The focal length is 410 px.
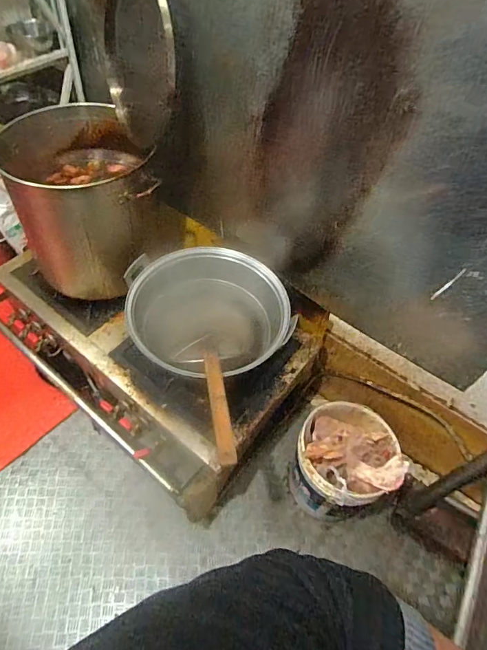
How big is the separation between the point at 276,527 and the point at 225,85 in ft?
4.59

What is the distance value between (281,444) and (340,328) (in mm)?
503

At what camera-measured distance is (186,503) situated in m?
1.22

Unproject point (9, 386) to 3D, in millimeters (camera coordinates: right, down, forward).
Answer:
(-1045, 271, 1767)

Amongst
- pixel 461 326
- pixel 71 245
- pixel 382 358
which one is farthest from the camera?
pixel 382 358

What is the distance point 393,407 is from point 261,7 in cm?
128.0

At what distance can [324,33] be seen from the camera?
0.90 metres

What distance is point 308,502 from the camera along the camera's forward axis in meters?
1.43

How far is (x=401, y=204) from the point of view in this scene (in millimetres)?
1118

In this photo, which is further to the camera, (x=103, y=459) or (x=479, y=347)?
(x=103, y=459)

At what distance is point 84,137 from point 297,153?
0.81 meters

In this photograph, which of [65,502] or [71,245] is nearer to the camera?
[71,245]

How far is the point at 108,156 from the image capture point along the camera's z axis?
1.46 meters

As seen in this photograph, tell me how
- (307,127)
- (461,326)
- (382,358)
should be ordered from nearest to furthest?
(307,127), (461,326), (382,358)

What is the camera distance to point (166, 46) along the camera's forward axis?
966mm

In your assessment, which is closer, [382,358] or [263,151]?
[263,151]

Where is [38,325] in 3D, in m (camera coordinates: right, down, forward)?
(-0.787, -0.001, 1.516)

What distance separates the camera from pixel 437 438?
4.775 feet

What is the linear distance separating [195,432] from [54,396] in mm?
837

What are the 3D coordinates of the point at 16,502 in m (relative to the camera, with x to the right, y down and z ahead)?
(-0.807, 0.627, 1.429)

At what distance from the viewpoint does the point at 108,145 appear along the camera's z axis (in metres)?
1.46

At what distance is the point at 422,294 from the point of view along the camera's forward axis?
1201mm

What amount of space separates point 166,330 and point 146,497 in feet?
2.06
